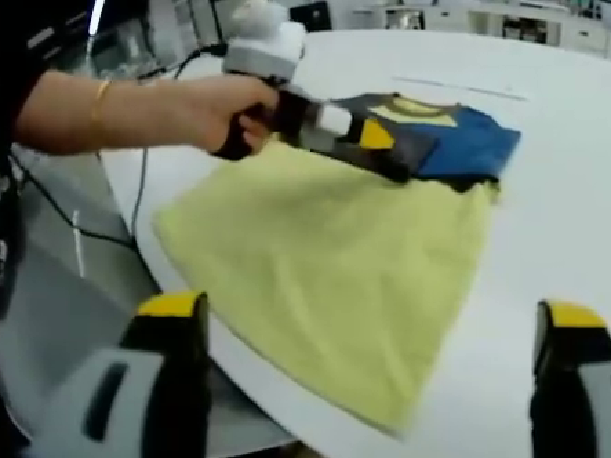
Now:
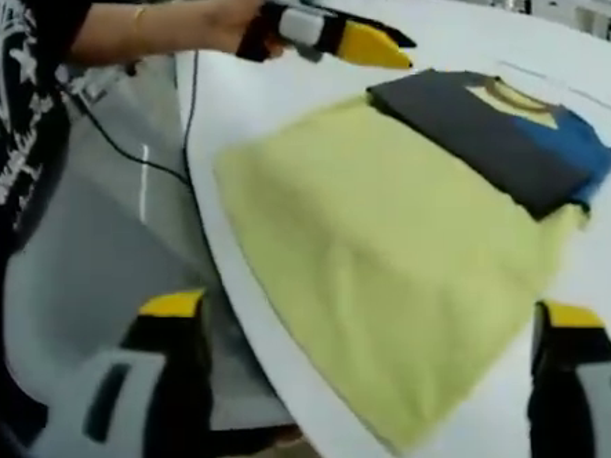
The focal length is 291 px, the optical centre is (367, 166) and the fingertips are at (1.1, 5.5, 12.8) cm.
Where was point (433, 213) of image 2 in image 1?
[358, 220]
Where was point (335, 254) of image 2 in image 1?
[282, 272]
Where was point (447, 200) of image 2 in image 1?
[368, 207]
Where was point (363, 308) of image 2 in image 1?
[318, 312]
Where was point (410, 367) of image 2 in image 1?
[374, 352]
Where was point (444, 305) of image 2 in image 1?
[389, 291]
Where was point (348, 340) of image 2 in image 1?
[311, 343]
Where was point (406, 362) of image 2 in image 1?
[369, 349]
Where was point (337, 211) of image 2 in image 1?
[274, 236]
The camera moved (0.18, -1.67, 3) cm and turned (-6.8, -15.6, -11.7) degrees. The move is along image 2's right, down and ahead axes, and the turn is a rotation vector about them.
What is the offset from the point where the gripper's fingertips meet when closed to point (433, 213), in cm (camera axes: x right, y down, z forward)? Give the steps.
In image 1: (358, 220)
Lens distortion: small
With the camera's turn undone = (358, 220) rotated by (6.8, 15.6, 11.7) degrees = (430, 191)
Disparity in y = 191 − 213 = -22 px
Pixels from centre = 191 − 166 = 25 px
Depth = (focal length × move down − pixels from centre × move ahead) ÷ disparity = (291 × (-1.67) − 25 × 3) ÷ (-22) = (-485.97 − 75) ÷ (-22) = -560.97 ÷ (-22) = 25.5 cm
Right of the camera ≈ 6.0 cm
Down from the camera ≈ 4.2 cm
From the fingertips = (right, down, depth) − fingertips = (6.0, 4.2, 25.5) − (1.1, 5.5, 12.8) = (4.9, -1.3, 12.7) cm
Between the fingers? no
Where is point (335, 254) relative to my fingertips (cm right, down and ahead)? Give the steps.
In image 1: (282, 272)
Lens distortion: too large to triangulate
Depth by eye ≈ 22.8 cm
Right of the camera ≈ -2.5 cm
Down from the camera ≈ 7.2 cm
From the fingertips = (right, down, depth) − fingertips = (-2.5, 7.2, 22.8) − (1.1, 5.5, 12.8) = (-3.6, 1.7, 10.0) cm
Between the fingers? no
